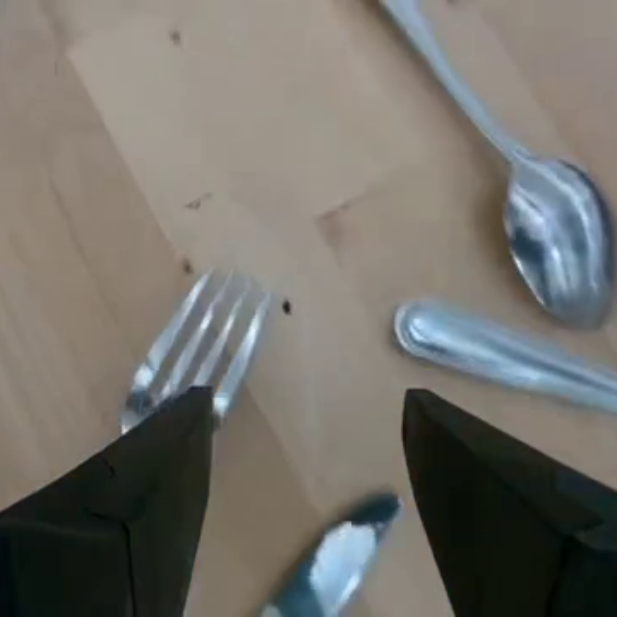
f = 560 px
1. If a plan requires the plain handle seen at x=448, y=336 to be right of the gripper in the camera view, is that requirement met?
yes
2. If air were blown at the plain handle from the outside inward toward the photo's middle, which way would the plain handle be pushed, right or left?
left
